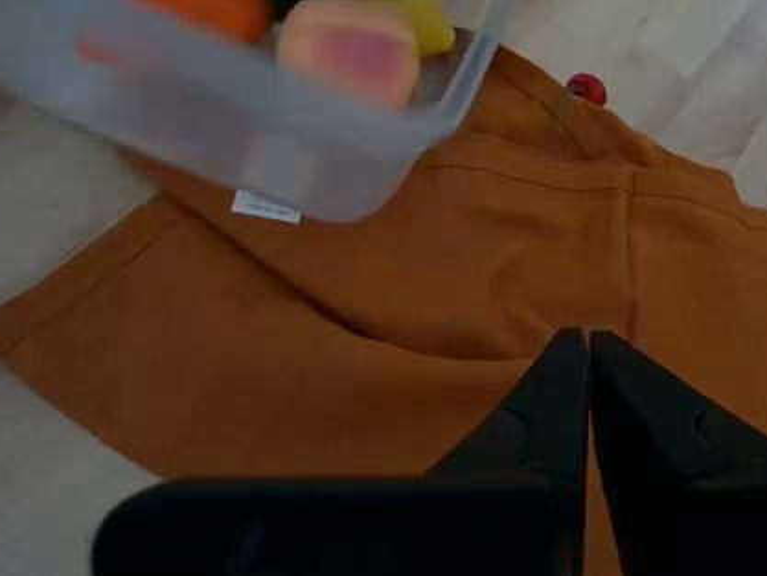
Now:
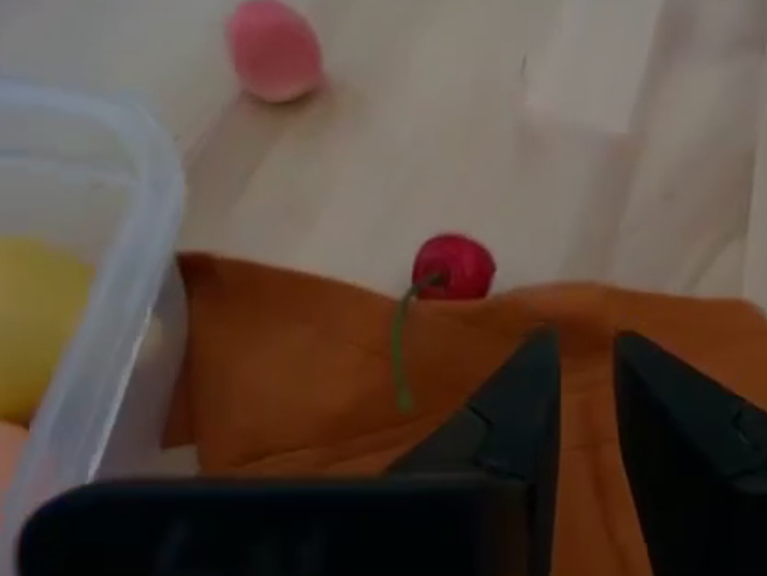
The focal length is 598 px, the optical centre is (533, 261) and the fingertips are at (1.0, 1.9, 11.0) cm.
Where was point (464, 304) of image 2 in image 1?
[593, 105]
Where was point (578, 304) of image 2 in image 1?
[640, 141]
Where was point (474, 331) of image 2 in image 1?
[594, 119]
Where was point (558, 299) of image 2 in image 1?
[632, 134]
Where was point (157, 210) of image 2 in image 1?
out of view
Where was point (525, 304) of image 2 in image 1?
[618, 125]
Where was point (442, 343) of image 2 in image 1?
[578, 117]
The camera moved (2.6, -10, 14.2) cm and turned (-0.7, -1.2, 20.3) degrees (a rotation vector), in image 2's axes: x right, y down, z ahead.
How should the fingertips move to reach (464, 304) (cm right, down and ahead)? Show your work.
Match in image 1: (593, 105)
Lens distortion: small
Without the rotation = (593, 105) rotated by (0.7, 1.2, -20.3) degrees = (546, 84)
Shift in y = 84 - 304 = -220 px
Pixels from centre = 84 - 261 = -177 px
Depth = (focal length * move down - pixels from centre * move ahead) / shift = (598 * (-10) - (-177) * 14.2) / (-220) = (-5980 - (-2513.4)) / (-220) = -3466.6 / (-220) = 15.8 cm
Right of the camera = (x - centre x) * depth / focal length = (464 - 533) * 15.8 / 598 = -1.8 cm
Down from the camera = (y - centre y) * depth / focal length = (304 - 261) * 15.8 / 598 = 1.1 cm
Offset = (right, down, depth) - fingertips = (-1.8, 1.1, 15.8) - (1.0, 1.9, 11.0) = (-2.8, -0.8, 4.8) cm
If I closed now, would that point be between the fingertips? no
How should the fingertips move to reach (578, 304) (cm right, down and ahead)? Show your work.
Match in image 1: (640, 141)
Lens distortion: small
Without the rotation = (640, 141) rotated by (0.7, 1.2, -20.3) degrees = (603, 101)
Shift in y = 101 - 304 = -203 px
Pixels from centre = 101 - 261 = -160 px
Depth = (focal length * move down - pixels from centre * move ahead) / shift = (598 * (-10) - (-160) * 14.2) / (-203) = (-5980 - (-2272)) / (-203) = -3708 / (-203) = 18.3 cm
Right of the camera = (x - centre x) * depth / focal length = (578 - 533) * 18.3 / 598 = 1.4 cm
Down from the camera = (y - centre y) * depth / focal length = (304 - 261) * 18.3 / 598 = 1.3 cm
Offset = (right, down, depth) - fingertips = (1.4, 1.3, 18.3) - (1.0, 1.9, 11.0) = (0.4, -0.6, 7.3) cm
If I closed now, would that point be between the fingertips? no
